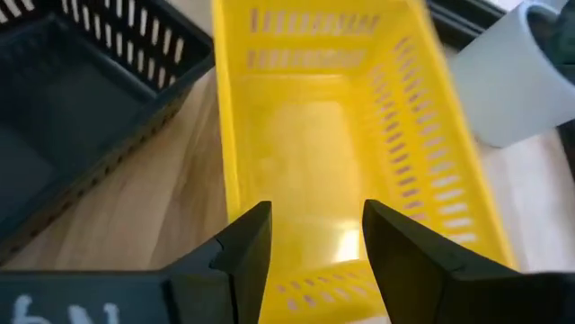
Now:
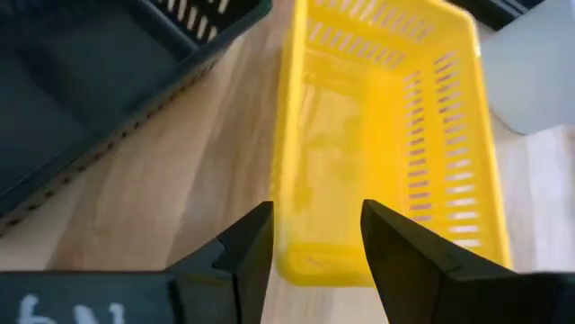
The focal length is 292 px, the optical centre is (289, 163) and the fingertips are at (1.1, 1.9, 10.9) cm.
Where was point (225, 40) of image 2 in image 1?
[183, 86]
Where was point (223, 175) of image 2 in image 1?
[190, 221]
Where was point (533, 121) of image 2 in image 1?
[508, 131]
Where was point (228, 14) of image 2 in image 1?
[183, 64]
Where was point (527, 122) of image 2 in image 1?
[503, 134]
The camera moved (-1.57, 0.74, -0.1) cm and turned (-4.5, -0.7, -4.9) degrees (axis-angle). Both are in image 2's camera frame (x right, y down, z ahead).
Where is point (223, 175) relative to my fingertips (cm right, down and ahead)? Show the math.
Same point in image 1: (190, 221)
Lens distortion: small
Corrected for the turn = (190, 221) rotated by (4.5, 0.7, 4.9) degrees = (191, 189)
Disparity in x = 191 - 223 = -32 px
Pixels from centre = 191 - 289 = -98 px
Depth = (focal length * move right - pixels from centre * move ahead) / disparity = (292 * (-1.57) - (-98) * (-0.1)) / (-32) = (-458.44 - 9.8) / (-32) = -468.24 / (-32) = 14.6 cm
Right of the camera = (x - centre x) * depth / focal length = (223 - 289) * 14.6 / 292 = -3.3 cm
Down from the camera = (y - centre y) * depth / focal length = (175 - 163) * 14.6 / 292 = 0.6 cm
Offset = (right, down, depth) - fingertips = (-3.3, 0.6, 14.6) - (1.1, 1.9, 10.9) = (-4.4, -1.3, 3.7) cm
If I closed now, would that point be between the fingertips? no
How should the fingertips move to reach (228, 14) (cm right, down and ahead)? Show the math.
Same point in image 1: (183, 64)
Lens distortion: small
Corrected for the turn = (183, 64) rotated by (4.5, 0.7, 4.9) degrees = (194, 29)
Disparity in x = 194 - 228 = -34 px
Pixels from centre = 194 - 289 = -95 px
Depth = (focal length * move right - pixels from centre * move ahead) / disparity = (292 * (-1.57) - (-95) * (-0.1)) / (-34) = (-458.44 - 9.5) / (-34) = -467.94 / (-34) = 13.8 cm
Right of the camera = (x - centre x) * depth / focal length = (228 - 289) * 13.8 / 292 = -2.9 cm
Down from the camera = (y - centre y) * depth / focal length = (14 - 163) * 13.8 / 292 = -7.0 cm
Offset = (right, down, depth) - fingertips = (-2.9, -7.0, 13.8) - (1.1, 1.9, 10.9) = (-4.0, -8.9, 2.9) cm
If I closed now, would that point be between the fingertips? no
